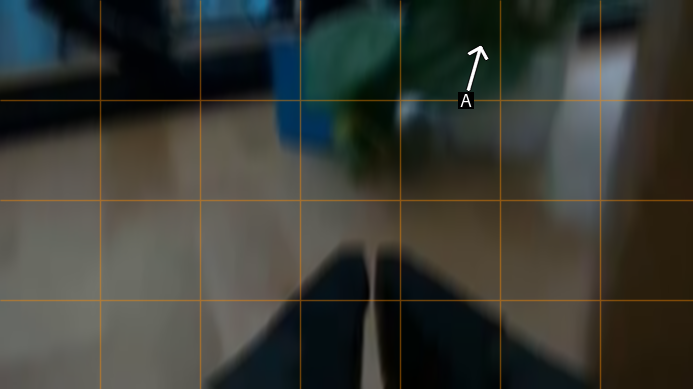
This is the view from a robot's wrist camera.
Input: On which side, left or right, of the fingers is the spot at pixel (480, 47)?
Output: right
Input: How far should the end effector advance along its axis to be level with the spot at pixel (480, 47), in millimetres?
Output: 212mm
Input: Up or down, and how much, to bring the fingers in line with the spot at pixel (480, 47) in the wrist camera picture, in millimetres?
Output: up: 11mm
